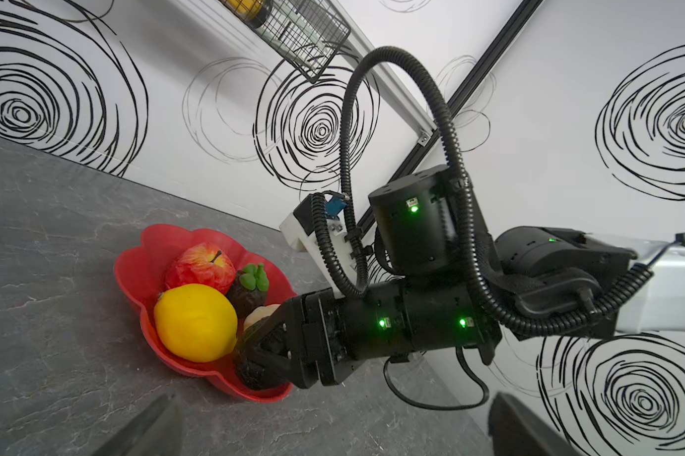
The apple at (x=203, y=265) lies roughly 13 inches from the fingertips.
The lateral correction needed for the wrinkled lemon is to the left.
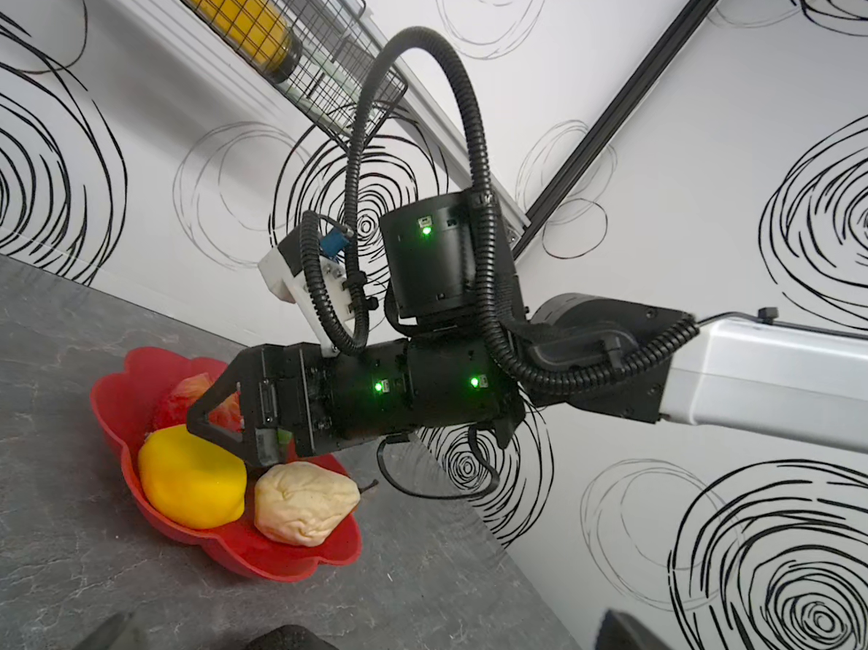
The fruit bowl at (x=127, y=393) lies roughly 14 inches from the fingertips.
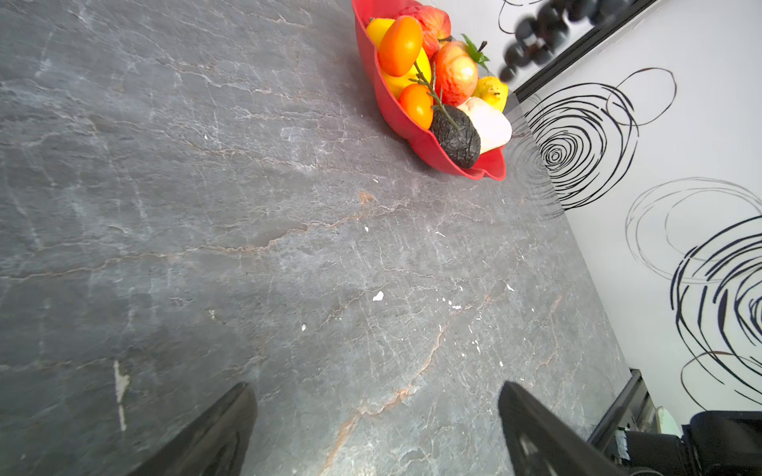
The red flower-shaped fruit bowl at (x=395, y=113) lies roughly 9 inches from the fingertips.
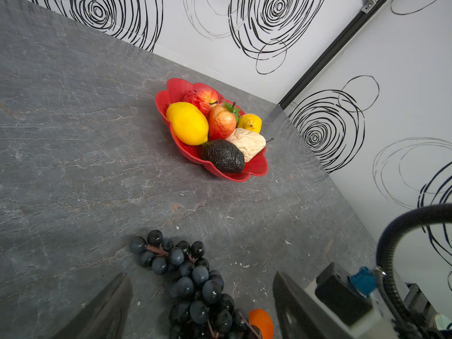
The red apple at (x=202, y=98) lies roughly 13 inches from the fingertips.
